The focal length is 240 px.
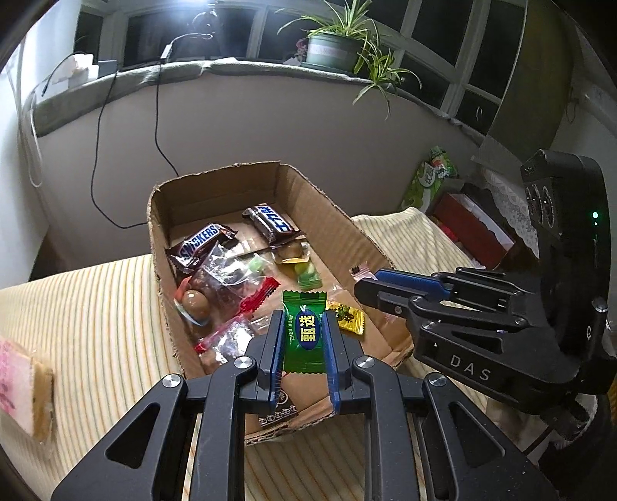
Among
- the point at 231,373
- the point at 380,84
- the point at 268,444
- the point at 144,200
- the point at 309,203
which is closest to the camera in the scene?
the point at 231,373

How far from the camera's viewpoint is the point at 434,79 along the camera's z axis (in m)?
1.207

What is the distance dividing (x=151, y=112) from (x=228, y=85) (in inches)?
6.43

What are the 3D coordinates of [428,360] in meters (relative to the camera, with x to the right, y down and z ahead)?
(0.055, 0.046, 0.086)

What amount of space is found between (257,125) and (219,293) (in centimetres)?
41.8

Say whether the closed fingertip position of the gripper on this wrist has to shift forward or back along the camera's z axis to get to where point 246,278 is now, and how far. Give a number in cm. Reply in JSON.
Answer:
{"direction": "forward", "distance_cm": 6.6}

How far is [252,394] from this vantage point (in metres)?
0.068

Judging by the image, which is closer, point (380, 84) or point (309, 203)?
point (309, 203)

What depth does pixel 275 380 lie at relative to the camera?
0.244 ft

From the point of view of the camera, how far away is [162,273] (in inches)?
6.30

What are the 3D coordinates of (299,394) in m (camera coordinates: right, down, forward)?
(-0.003, 0.106, 0.160)

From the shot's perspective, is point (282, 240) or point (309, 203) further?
point (309, 203)

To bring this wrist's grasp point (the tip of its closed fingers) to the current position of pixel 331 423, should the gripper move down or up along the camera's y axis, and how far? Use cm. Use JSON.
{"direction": "down", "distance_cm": 9.7}

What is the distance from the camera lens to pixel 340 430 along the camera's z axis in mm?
148

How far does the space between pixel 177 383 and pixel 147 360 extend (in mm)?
133

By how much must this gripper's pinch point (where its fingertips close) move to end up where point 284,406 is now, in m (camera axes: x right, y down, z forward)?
(-0.013, 0.072, 0.013)

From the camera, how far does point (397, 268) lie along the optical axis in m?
0.288

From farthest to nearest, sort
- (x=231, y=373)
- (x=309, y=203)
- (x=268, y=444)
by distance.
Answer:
1. (x=309, y=203)
2. (x=268, y=444)
3. (x=231, y=373)

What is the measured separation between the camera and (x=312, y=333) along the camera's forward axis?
11.6 centimetres

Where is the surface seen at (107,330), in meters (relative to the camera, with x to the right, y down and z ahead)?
(-0.182, 0.069, 0.156)

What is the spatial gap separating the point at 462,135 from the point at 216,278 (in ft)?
3.270

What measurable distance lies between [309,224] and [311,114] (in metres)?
0.359

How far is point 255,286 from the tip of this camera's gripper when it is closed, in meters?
0.080

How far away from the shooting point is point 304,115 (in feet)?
1.573

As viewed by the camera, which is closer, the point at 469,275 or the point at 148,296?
the point at 469,275

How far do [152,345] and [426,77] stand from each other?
6.531ft

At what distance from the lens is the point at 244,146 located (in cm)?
48.1
